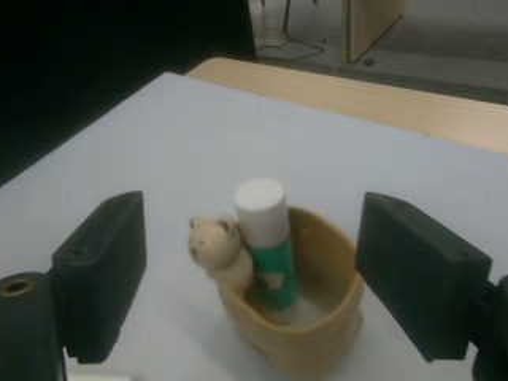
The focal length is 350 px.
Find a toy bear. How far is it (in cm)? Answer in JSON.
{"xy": [219, 254], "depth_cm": 16.6}
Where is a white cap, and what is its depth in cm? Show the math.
Location: (261, 207)
Endpoints: (256, 180), (267, 246)
Span in the image = sqrt((267 - 256)**2 + (246 - 180)**2) = 67 px
Actual span ~ 3.3 cm
Distance from the camera = focal length * actual span / span in the image = 350 * 3.3 / 67 = 17.2 cm
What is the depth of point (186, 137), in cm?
41.3
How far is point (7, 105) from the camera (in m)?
1.010
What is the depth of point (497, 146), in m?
0.312
